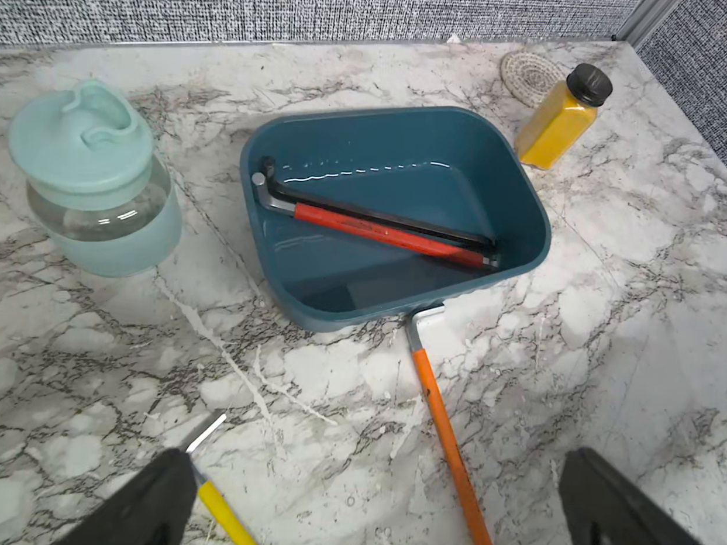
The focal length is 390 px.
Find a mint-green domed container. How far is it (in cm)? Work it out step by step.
Position in the image: (103, 202)
Opposite edges: (31, 208), (156, 157)
Apparent span = sqrt((156 - 31)^2 + (208 - 157)^2) = 135 px
Physical span ≈ 7.5 cm
Distance = focal length * physical span / apparent span = 390 * 7.5 / 135 = 21.7 cm
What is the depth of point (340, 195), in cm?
35.8
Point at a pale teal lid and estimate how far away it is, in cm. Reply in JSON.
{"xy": [79, 138], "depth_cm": 20.7}
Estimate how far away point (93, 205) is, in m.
0.218
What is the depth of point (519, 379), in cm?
33.2
